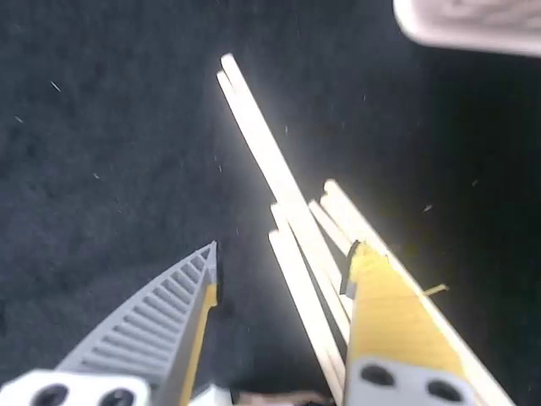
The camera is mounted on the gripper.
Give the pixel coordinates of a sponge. There isn't a sponge in this view.
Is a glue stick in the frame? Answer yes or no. No
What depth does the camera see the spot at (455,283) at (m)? 0.193 m, roughly.
